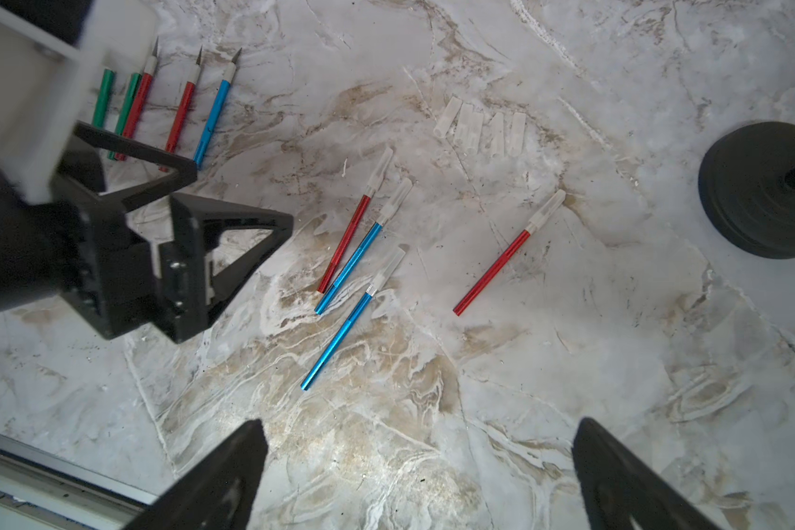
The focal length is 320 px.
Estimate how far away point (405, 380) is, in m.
0.275
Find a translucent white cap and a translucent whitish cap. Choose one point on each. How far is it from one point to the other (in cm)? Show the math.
Translucent white cap: pixel (554, 202), depth ~ 28.5 cm
Translucent whitish cap: pixel (390, 208), depth ~ 29.6 cm
Offset across the image ~ 14.8 cm
Depth offset = 29.6 - 28.5 = 1.1 cm
Straight-line distance = sqrt(offset across the image**2 + depth offset**2) = sqrt(14.8**2 + 1.1**2) = 14.8 cm
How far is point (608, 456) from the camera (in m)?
0.079
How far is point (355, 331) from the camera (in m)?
0.285
